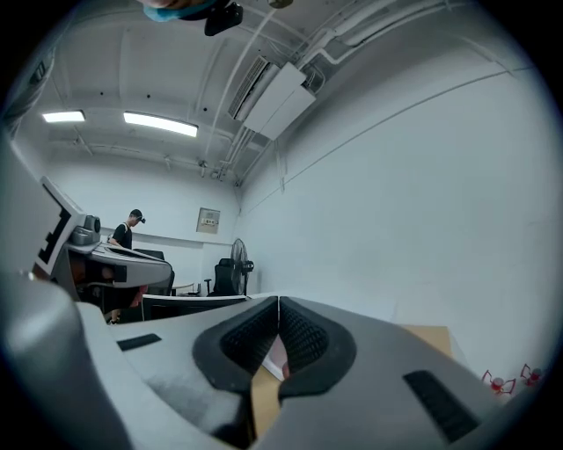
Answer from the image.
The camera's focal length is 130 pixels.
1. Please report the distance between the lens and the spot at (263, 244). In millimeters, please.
Maybe 1881 millimeters.
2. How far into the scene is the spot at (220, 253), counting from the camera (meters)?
Looks like 2.681 meters.
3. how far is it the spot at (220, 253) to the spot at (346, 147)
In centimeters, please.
Roughly 282.7 centimeters in a straight line.
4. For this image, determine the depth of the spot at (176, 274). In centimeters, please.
It's about 214.3 centimeters away.
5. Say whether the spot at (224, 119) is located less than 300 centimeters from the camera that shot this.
Yes
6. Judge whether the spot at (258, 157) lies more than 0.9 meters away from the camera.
Yes
